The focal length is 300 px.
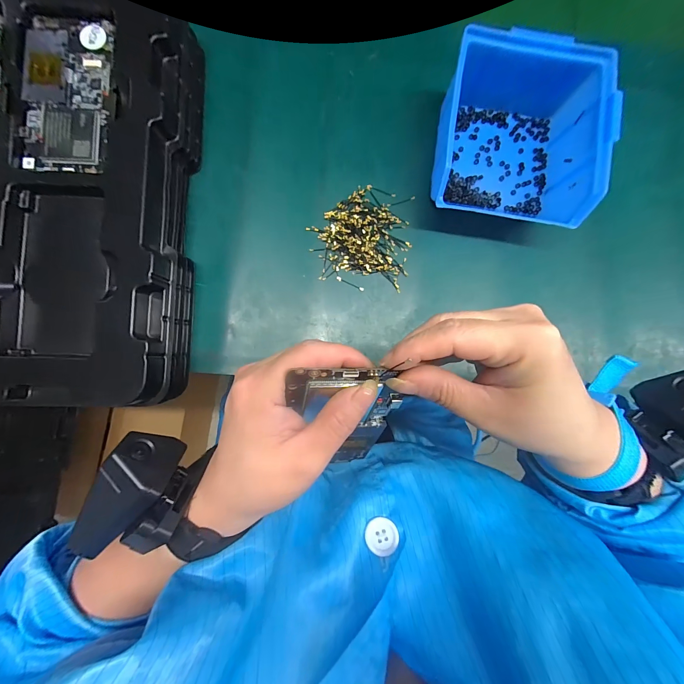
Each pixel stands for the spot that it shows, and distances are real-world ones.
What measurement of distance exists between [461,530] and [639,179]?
1.261 feet

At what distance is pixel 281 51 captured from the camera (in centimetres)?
29.0

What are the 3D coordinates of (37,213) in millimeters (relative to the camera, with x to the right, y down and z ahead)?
(-246, -103, 244)

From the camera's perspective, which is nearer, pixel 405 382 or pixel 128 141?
pixel 405 382

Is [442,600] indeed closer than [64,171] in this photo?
Yes

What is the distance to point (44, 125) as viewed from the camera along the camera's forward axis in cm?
23.8

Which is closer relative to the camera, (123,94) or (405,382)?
(405,382)

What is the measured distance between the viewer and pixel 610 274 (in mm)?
295

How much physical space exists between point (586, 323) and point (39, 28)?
53.4cm

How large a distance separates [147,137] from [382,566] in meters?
0.340

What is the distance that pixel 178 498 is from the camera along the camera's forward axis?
16.2 centimetres

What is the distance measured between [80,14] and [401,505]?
1.467 feet

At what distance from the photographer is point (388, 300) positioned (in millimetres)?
284

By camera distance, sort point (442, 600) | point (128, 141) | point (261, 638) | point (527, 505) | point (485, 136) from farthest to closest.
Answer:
point (485, 136) → point (128, 141) → point (527, 505) → point (442, 600) → point (261, 638)

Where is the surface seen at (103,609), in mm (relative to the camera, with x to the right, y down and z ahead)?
(-145, 163, 184)

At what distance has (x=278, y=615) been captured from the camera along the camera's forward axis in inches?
5.25

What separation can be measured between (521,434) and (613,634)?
0.281 feet

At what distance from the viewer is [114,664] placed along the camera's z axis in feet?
0.366

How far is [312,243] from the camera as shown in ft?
0.929

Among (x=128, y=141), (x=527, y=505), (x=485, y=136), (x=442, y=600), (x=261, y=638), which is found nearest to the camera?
(x=261, y=638)

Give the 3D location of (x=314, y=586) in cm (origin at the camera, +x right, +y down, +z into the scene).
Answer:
(-1.3, 11.8, 14.7)

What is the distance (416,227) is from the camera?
286mm

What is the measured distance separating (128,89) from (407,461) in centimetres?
36.0
